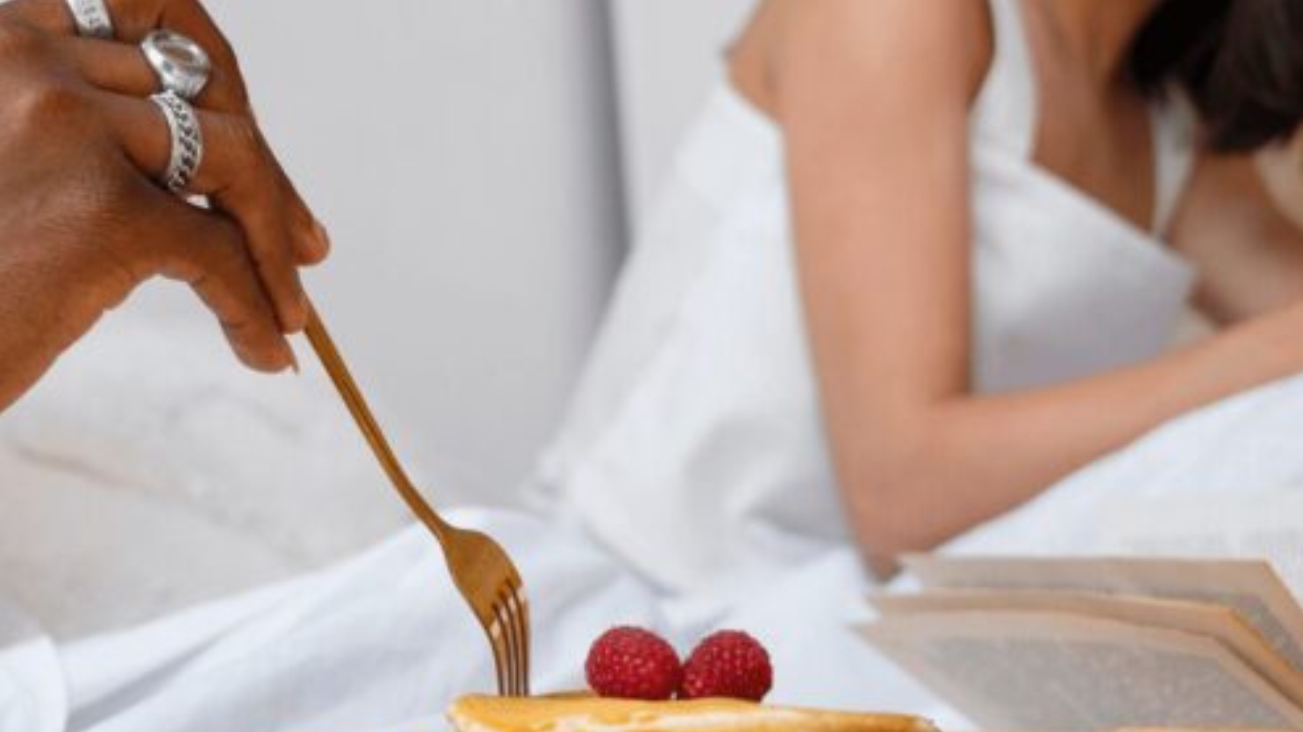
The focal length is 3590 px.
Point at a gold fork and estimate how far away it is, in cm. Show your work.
Position in the image: (451, 541)
Endpoints: (309, 312), (530, 688)
Size in the image = √((530 - 309)² + (688 - 312)²) = 436 px
Real size ≈ 11.7 cm
Depth = focal length × real size / size in the image = 3590 × 11.7 / 436 = 96.3 cm
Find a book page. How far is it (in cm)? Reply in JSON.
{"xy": [1143, 617], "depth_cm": 99.2}
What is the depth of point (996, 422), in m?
1.444
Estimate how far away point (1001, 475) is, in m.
1.443
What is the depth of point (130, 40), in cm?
91.9
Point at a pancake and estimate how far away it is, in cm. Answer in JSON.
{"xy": [690, 728], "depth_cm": 79.2}
